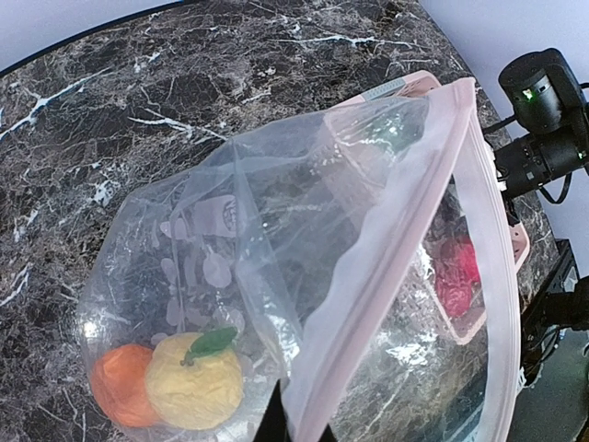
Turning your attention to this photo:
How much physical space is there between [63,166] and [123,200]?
0.294 ft

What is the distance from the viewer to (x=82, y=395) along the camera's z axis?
0.823ft

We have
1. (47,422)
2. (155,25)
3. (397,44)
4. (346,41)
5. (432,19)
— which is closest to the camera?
(47,422)

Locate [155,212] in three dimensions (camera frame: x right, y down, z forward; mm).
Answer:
(-138, -11, 314)

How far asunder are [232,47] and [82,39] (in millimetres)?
221

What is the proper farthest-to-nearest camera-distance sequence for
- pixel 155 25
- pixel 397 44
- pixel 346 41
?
pixel 397 44 > pixel 346 41 > pixel 155 25

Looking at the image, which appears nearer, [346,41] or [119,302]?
[119,302]

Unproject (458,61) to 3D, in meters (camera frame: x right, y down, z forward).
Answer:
(0.364, -0.341, 0.540)

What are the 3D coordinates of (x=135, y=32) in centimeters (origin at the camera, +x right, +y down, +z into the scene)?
(-21.0, -26.4, 35.1)

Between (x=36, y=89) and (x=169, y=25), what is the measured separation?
206 mm

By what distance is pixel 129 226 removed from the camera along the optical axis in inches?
11.97

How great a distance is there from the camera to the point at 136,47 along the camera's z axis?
347 millimetres

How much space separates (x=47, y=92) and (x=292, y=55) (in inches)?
13.45

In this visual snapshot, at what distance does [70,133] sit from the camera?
30.3cm

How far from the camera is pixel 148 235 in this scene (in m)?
0.307

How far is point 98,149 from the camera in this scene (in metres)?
0.310

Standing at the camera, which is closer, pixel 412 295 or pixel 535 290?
pixel 412 295

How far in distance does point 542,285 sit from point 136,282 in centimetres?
69.2

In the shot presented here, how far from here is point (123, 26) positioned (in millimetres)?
348

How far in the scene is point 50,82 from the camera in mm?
304

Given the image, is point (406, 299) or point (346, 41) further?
point (346, 41)

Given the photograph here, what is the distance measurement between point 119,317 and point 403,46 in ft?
1.983

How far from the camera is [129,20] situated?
35.3 centimetres
